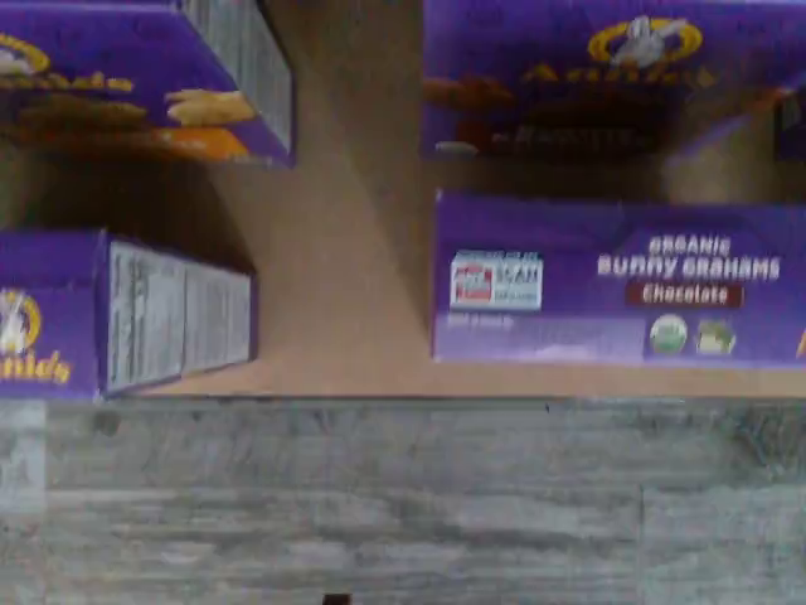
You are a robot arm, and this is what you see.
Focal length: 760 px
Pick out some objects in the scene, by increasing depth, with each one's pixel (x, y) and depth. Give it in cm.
1. purple snack box: [539, 281], 20.5 cm
2. purple snack box: [83, 315], 20.9 cm
3. purple snack box: [202, 80], 26.7 cm
4. purple snack box: [559, 80], 27.2 cm

